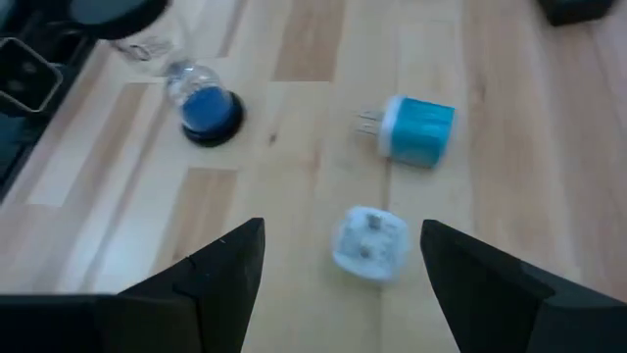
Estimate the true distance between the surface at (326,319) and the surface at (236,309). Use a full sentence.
The segment joining the surface at (326,319) and the surface at (236,309) has a length of 8.9 centimeters.
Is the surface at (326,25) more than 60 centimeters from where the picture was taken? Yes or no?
No.
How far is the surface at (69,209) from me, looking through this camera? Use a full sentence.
Seen from the camera, the surface at (69,209) lies at a depth of 21.7 centimeters.
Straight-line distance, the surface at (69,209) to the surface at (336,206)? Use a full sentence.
Measured point to point, the surface at (69,209) and the surface at (336,206) are 18.4 centimeters apart.
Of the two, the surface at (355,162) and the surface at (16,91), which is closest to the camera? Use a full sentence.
The nearer to the camera, of the surface at (355,162) and the surface at (16,91), is the surface at (355,162).
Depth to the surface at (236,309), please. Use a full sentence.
The surface at (236,309) appears at a camera distance of 8.0 centimeters.
